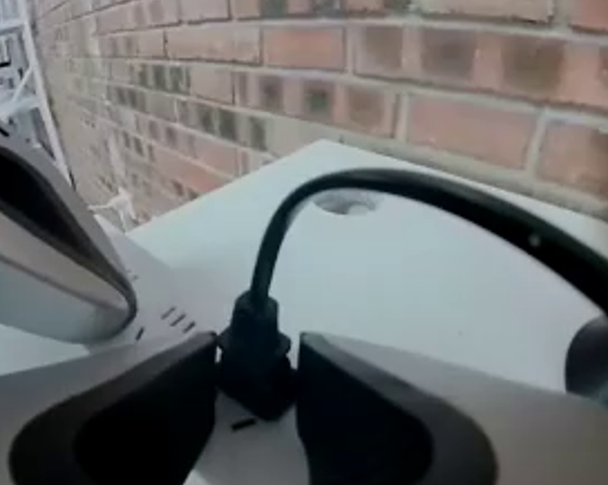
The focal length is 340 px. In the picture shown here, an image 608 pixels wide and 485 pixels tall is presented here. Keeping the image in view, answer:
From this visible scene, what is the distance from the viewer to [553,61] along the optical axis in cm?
20.3

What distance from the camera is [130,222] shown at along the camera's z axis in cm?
100.9

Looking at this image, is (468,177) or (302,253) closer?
(302,253)

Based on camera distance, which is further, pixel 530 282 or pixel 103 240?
pixel 530 282

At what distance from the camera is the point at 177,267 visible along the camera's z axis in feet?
0.673

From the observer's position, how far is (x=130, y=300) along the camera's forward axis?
0.118 metres

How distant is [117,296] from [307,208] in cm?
17.0

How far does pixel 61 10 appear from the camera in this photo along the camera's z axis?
2.427ft

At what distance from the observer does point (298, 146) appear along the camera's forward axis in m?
0.408

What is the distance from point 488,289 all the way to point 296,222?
132 millimetres

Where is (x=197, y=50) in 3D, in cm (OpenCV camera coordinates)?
(-15.8, -28.7, 43.5)

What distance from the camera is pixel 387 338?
0.167 metres

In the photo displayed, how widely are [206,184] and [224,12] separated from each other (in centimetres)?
31.1

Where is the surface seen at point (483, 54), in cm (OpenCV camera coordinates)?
(15.0, -14.2, 23.1)

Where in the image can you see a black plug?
(253, 354)

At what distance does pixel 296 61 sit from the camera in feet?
1.131

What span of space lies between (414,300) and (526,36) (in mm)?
210
